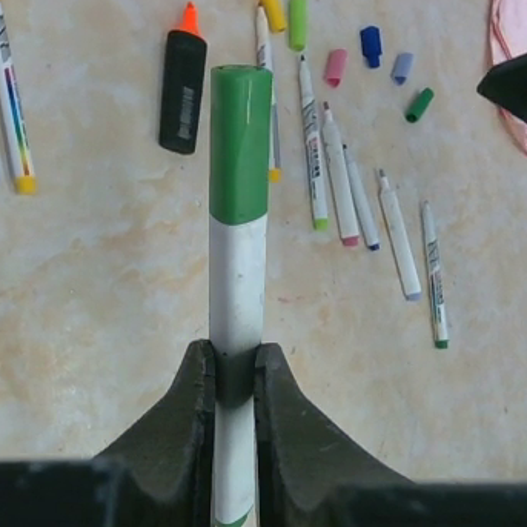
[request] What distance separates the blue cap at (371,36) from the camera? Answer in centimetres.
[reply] 50.3 centimetres
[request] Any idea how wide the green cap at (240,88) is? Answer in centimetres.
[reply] 1.1 centimetres
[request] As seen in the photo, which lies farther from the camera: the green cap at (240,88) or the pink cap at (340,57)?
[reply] the pink cap
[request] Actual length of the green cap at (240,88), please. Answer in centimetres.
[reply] 3.0 centimetres
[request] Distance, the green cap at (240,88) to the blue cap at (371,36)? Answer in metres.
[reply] 0.442 metres
